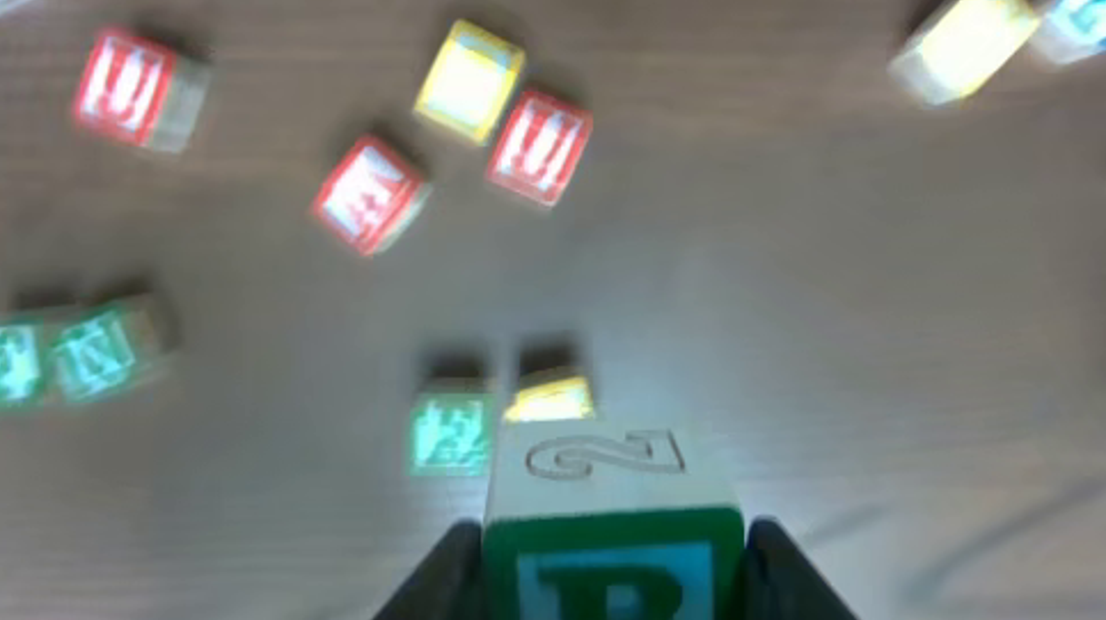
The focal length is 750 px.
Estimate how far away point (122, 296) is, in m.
0.321
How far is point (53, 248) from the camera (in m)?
0.318
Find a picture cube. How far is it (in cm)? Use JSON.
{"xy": [143, 85], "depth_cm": 28.2}
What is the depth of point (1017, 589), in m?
0.354
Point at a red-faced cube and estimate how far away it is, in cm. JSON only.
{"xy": [543, 138], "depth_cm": 29.1}
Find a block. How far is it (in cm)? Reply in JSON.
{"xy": [617, 527], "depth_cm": 7.8}
